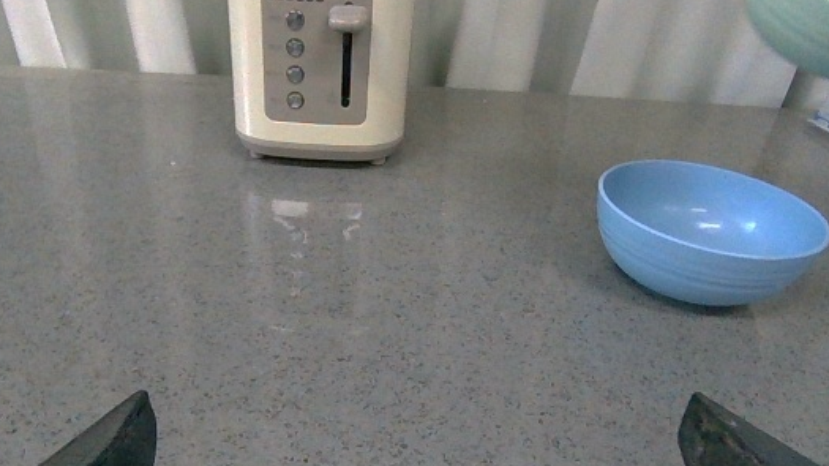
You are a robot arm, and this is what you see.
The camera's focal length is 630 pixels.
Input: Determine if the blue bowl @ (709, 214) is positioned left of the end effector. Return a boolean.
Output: false
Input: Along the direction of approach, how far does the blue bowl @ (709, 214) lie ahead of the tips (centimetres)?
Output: About 32.0 cm.
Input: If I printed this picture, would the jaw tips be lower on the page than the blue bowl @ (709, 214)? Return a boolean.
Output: True.
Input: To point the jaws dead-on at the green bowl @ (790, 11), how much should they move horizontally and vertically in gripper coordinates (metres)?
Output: You'd move 0.188 m to the right and 0.034 m up.
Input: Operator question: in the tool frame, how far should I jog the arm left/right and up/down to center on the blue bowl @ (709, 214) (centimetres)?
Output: The in-plane displacement from the gripper axis to the blue bowl @ (709, 214) amounts to 23.8 cm to the right and 10.6 cm down.
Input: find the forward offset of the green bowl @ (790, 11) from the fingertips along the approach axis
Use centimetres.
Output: The green bowl @ (790, 11): 22.6 cm.
